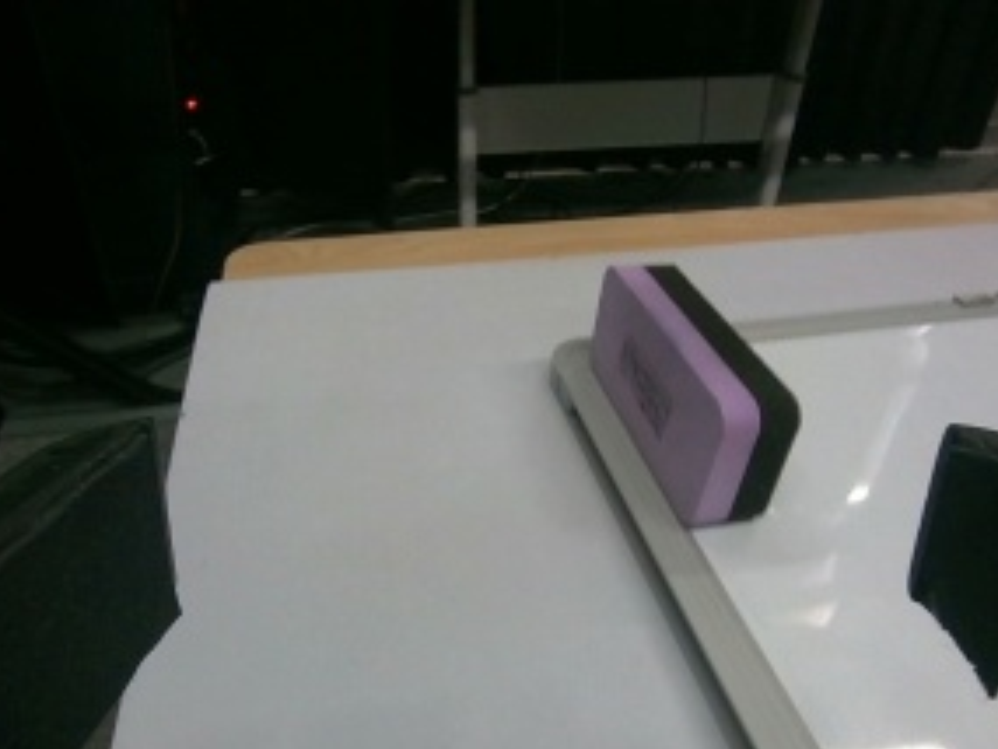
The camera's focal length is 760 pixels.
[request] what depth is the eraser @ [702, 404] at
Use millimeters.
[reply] 242 millimeters
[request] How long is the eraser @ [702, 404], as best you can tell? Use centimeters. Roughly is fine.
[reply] 11 centimeters
